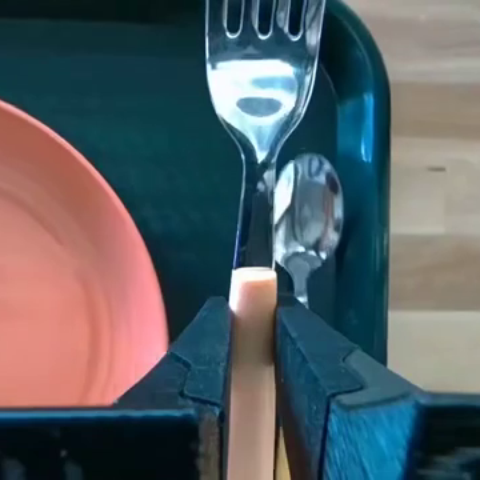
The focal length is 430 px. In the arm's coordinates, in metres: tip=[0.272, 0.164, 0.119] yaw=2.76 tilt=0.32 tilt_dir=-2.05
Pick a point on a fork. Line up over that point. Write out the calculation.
Fork: pixel (247, 95)
Spot straight below the gripper: (217, 266)
Offset right in the picture: about 0.000 m
Offset up in the picture: about 0.055 m
Picture right, in the arm's axes = (cos(yaw), sin(yaw)) = (cos(2.76), sin(2.76)) = (-0.928, 0.372)
Picture up, in the arm's axes = (-sin(yaw), cos(yaw)) = (-0.372, -0.928)
Move = offset right * picture right + offset up * picture up = 0.000 * (-0.928, 0.372) + 0.055 * (-0.372, -0.928) = (-0.020, -0.051) m
Goal = tip + move = (0.272, 0.164) + (-0.020, -0.051) = (0.252, 0.113) m
Distance to move = sqrt((-0.020)^2 + (-0.051)^2) = 0.055 m
Lined up to begin with (within 0.02 m)? 0.055 >= 0.02, so no
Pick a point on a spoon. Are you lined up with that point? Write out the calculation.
Spoon: pixel (310, 199)
Spot straight below the gripper: (217, 266)
Offset right in the picture: about 0.048 m
Offset up in the picture: about 0.036 m
Picture right, in the arm's axes = (cos(yaw), sin(yaw)) = (cos(2.76), sin(2.76)) = (-0.928, 0.372)
Picture up, in the arm's axes = (-sin(yaw), cos(yaw)) = (-0.372, -0.928)
Move = offset right * picture right + offset up * picture up = 0.048 * (-0.928, 0.372) + 0.036 * (-0.372, -0.928) = (-0.058, -0.016) m
Goal = tip + move = (0.272, 0.164) + (-0.058, -0.016) = (0.214, 0.148) m
Distance to move = sqrt((-0.058)^2 + (-0.016)^2) = 0.060 m
Lined up (within 0.02 m)? 0.060 >= 0.02, so no
